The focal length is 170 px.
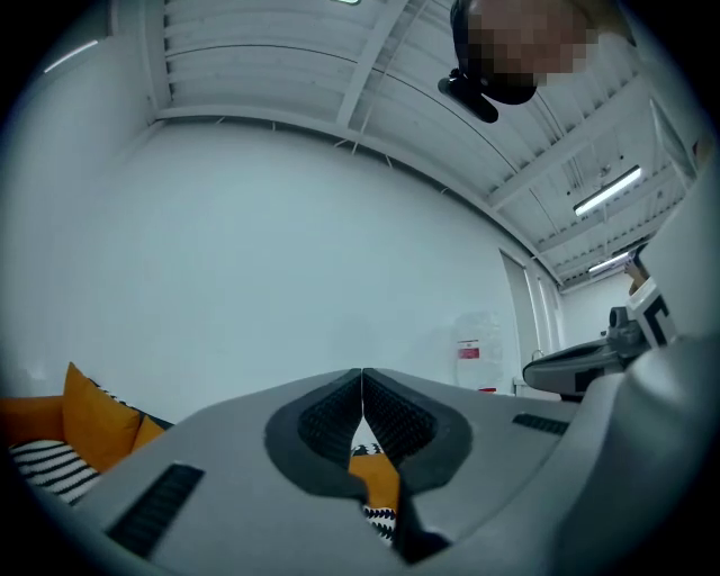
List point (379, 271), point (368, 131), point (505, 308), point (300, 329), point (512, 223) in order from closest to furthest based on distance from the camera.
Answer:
point (300, 329), point (379, 271), point (368, 131), point (505, 308), point (512, 223)

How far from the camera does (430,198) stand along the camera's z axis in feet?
4.55

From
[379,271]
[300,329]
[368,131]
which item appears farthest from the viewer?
[368,131]

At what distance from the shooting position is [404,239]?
106.5 cm

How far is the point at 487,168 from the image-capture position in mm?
1277

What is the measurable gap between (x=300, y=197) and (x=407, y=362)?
1.07 metres

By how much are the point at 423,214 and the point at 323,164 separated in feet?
2.78

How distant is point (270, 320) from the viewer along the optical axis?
2.080 ft

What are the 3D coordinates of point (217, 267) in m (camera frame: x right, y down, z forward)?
(-0.616, -0.090, 0.606)

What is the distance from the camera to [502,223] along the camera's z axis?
1.72m

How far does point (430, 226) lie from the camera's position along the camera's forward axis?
1227 mm

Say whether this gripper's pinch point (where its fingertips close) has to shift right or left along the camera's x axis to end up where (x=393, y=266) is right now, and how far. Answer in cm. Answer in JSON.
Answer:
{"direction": "right", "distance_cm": 18.1}

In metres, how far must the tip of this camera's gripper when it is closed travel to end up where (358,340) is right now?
0.66

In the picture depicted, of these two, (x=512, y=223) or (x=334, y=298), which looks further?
(x=512, y=223)

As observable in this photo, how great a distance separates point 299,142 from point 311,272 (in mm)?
1130

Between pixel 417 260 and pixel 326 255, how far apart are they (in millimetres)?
581

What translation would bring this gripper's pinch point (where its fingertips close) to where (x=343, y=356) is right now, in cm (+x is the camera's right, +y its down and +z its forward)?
(-7.9, 24.1, 58.9)

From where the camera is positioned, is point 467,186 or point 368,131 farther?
point 467,186

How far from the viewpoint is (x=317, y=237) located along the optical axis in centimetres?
83.6

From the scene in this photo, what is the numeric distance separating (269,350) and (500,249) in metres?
2.57

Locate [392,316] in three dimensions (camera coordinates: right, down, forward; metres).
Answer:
(0.162, 0.147, 0.847)

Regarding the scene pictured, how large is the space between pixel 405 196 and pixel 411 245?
0.49 metres

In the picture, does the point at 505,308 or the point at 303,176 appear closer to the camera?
the point at 303,176

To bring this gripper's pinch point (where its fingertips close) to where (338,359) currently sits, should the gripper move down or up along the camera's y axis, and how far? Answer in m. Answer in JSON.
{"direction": "down", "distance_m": 0.250}

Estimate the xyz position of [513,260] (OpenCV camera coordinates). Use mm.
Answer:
(2371, -426, 2082)

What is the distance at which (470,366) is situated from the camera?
723mm

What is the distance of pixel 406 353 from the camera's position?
812 millimetres
